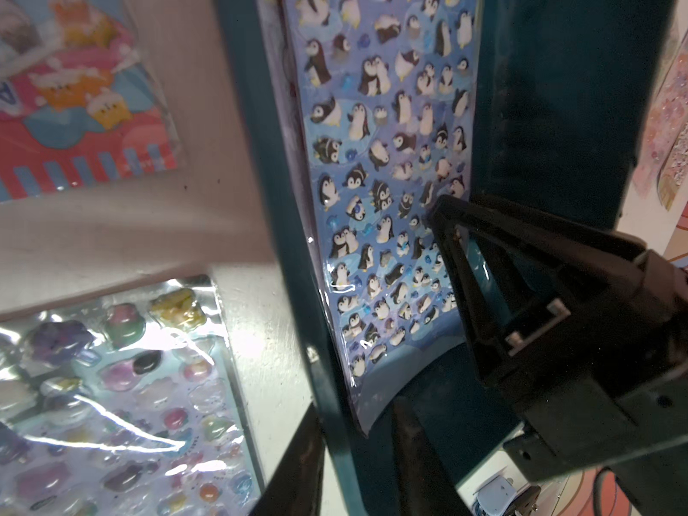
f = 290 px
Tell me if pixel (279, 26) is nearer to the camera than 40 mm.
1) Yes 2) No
2
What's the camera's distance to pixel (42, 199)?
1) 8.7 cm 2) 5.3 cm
1
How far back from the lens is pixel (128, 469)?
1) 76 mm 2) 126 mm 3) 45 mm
2
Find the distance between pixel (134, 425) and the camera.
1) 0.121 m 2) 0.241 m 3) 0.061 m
1
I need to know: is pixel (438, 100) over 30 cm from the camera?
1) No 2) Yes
1
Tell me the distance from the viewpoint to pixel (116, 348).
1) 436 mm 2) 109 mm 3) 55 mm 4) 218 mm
2
